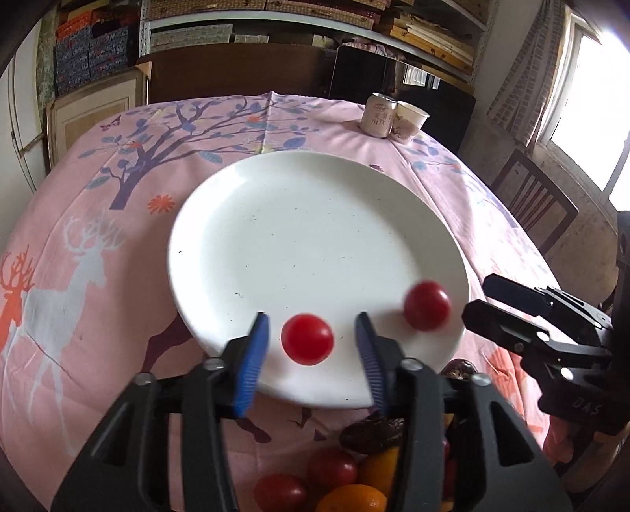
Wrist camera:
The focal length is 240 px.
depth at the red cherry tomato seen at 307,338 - 101 mm.
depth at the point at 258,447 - 114 mm.
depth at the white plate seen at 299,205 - 243 mm.
